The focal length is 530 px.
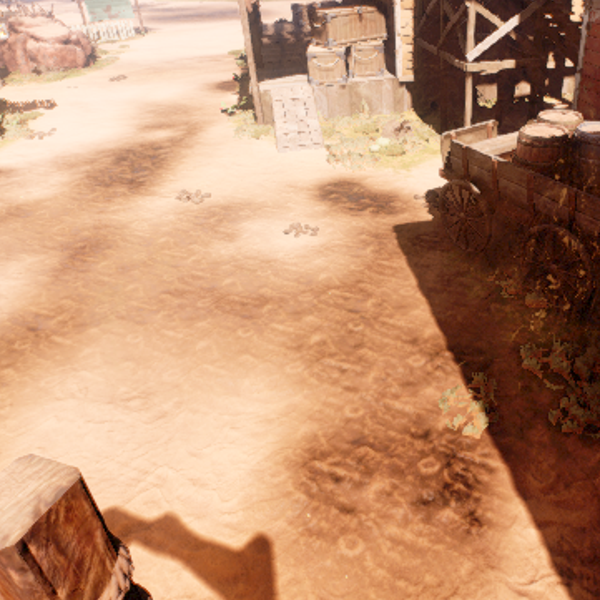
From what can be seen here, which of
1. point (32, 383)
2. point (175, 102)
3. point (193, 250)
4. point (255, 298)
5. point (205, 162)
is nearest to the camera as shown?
point (32, 383)

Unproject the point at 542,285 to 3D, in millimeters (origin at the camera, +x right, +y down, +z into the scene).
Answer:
(3202, -203, 6628)

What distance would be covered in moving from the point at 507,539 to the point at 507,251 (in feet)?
14.9

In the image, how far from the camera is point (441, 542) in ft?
14.5

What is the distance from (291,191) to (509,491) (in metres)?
7.24

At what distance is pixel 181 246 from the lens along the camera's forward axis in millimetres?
9132

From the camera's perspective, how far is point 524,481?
15.4 feet

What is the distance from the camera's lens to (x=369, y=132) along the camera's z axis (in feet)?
42.0

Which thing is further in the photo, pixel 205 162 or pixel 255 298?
pixel 205 162

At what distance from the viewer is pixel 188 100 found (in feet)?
56.8

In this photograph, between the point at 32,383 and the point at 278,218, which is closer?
the point at 32,383

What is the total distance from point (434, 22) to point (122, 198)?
8.68 metres

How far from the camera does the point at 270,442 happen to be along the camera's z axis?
5.52 m

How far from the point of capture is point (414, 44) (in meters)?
13.1

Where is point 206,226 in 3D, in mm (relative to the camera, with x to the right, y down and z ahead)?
(-1573, -1343, 9620)

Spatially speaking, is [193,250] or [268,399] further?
[193,250]

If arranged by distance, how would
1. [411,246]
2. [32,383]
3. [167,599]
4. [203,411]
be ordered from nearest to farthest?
1. [167,599]
2. [203,411]
3. [32,383]
4. [411,246]

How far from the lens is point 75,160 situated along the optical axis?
43.8 feet

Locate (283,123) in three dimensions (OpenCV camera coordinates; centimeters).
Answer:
(-38, -440, 1293)

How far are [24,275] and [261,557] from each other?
6.35 meters

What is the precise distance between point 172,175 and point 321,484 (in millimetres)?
8682

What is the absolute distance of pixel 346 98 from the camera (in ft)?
45.4

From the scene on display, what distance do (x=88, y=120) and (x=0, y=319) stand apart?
10.3 meters
